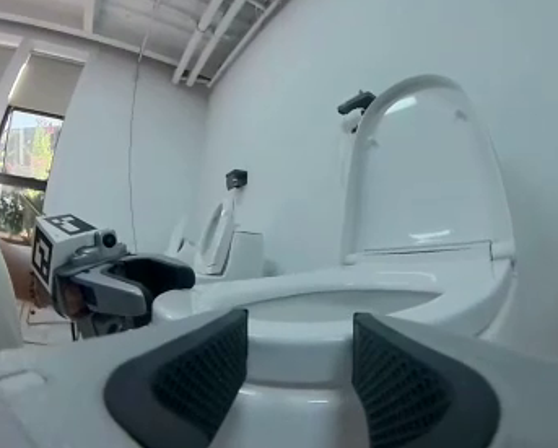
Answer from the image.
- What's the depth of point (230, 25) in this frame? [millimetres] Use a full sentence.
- In this image, the depth of point (230, 25) is roughly 2076 millimetres.
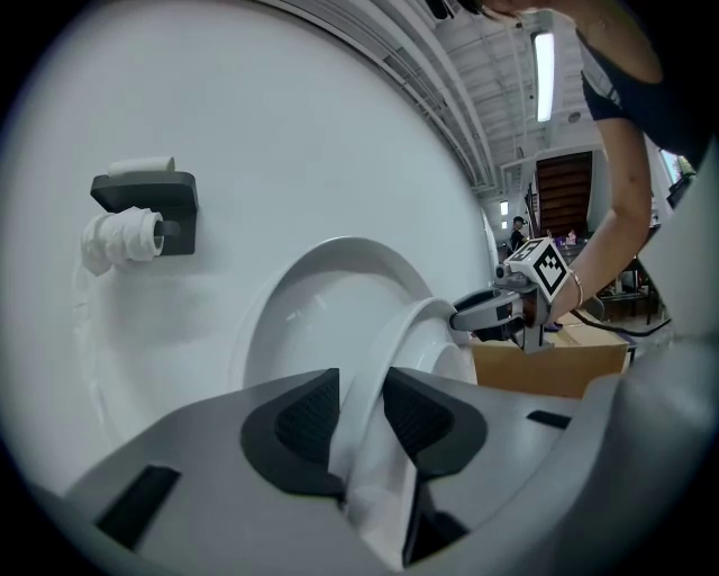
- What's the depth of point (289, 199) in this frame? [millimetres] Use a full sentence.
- In this image, the depth of point (289, 199) is roughly 337 millimetres.
